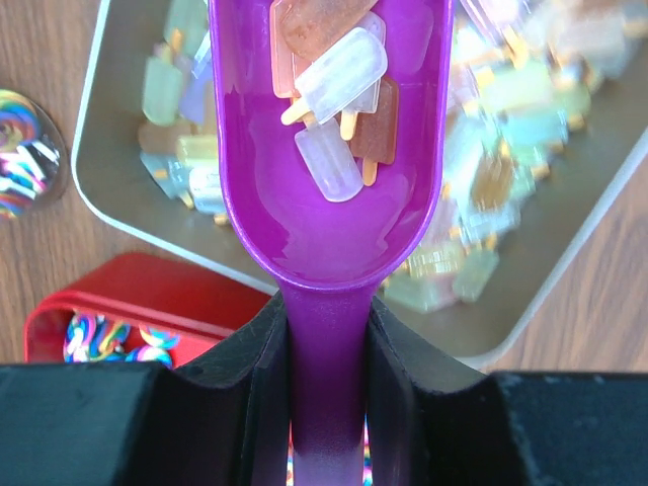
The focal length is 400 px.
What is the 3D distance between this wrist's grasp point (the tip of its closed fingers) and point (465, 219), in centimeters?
8.3

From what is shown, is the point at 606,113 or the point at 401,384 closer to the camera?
the point at 401,384

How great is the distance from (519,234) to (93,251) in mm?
224

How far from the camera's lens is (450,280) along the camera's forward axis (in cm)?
20.1

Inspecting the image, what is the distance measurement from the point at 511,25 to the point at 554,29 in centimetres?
1.8

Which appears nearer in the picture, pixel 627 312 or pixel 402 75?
pixel 402 75

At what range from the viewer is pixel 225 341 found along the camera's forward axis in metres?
0.095

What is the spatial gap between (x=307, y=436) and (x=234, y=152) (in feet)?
0.268

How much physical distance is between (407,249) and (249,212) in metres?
0.043

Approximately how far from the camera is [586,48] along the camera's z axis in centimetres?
16.5

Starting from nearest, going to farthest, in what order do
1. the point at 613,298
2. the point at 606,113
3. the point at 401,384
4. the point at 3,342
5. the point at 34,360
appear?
1. the point at 401,384
2. the point at 606,113
3. the point at 34,360
4. the point at 613,298
5. the point at 3,342

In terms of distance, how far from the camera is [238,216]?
103mm

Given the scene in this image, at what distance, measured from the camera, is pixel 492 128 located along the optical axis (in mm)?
178

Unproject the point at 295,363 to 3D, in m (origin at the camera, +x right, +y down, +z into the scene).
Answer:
(-0.010, 0.032, 0.110)

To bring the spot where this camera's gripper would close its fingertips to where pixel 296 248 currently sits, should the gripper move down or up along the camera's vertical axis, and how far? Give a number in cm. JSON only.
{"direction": "up", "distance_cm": 1.8}

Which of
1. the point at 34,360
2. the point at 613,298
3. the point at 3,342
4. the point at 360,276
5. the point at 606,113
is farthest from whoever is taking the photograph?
the point at 3,342

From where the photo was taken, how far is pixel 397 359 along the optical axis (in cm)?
8.1

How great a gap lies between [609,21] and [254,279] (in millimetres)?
178

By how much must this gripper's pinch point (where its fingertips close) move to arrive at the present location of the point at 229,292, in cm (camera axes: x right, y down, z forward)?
(-4.9, 0.3, 4.7)

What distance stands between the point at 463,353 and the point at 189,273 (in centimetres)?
14.0

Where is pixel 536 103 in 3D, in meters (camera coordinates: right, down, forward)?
(0.090, -0.064, 0.173)

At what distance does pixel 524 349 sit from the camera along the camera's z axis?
22.4 centimetres

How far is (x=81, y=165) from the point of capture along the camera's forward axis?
5.86 inches

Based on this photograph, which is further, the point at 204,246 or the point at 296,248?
the point at 204,246

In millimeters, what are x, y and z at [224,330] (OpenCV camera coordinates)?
(-45, 34, 166)

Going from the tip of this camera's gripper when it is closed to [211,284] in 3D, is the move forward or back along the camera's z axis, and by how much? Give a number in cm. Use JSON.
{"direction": "forward", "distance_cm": 5.3}

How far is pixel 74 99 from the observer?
195mm
